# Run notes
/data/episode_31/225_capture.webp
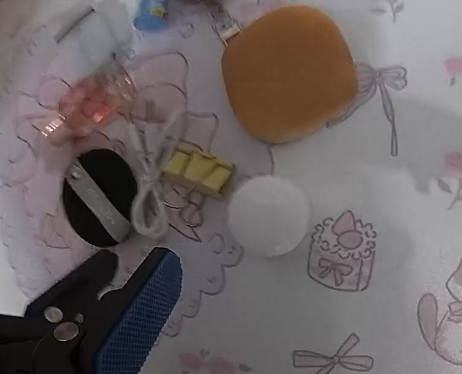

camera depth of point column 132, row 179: 190 millimeters.
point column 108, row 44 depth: 202 millimeters.
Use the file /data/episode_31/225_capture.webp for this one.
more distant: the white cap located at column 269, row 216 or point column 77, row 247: Point column 77, row 247.
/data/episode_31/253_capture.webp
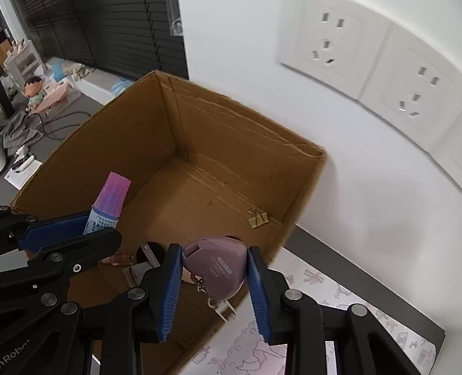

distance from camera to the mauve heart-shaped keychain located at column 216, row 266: 119 millimeters.
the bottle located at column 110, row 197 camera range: 135 millimeters.
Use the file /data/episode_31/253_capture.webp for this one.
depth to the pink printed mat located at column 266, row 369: 284 millimeters.
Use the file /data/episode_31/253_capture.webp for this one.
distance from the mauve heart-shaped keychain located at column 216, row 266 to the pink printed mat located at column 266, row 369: 314 millimeters.
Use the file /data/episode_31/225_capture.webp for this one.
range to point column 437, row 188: 145 millimeters.
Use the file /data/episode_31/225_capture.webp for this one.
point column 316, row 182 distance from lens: 164 millimeters.
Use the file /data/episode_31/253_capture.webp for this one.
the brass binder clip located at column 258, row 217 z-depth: 406 millimeters.
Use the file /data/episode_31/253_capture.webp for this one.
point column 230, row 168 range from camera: 389 millimeters.
